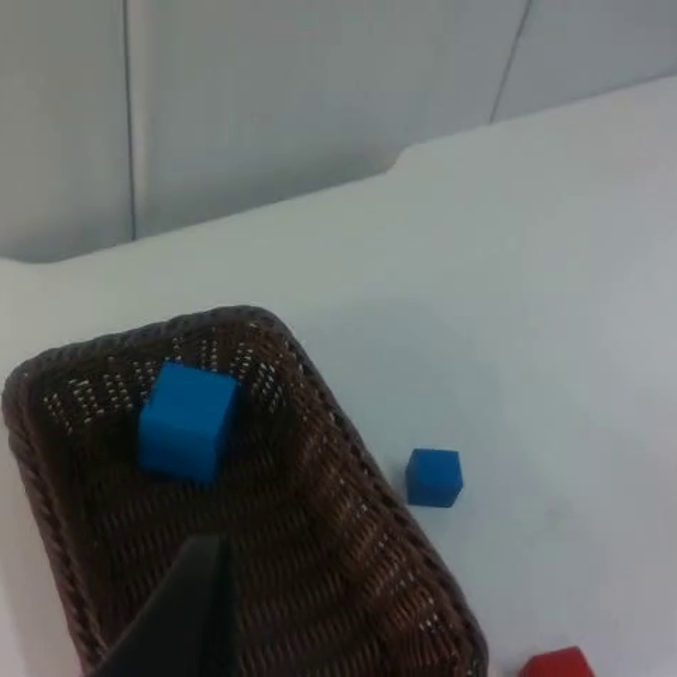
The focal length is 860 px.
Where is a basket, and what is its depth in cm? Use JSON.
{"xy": [364, 523], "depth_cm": 50.7}
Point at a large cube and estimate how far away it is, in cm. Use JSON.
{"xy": [184, 421], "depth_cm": 51.9}
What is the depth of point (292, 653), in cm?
48.7
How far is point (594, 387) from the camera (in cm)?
66.1
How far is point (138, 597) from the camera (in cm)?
50.2
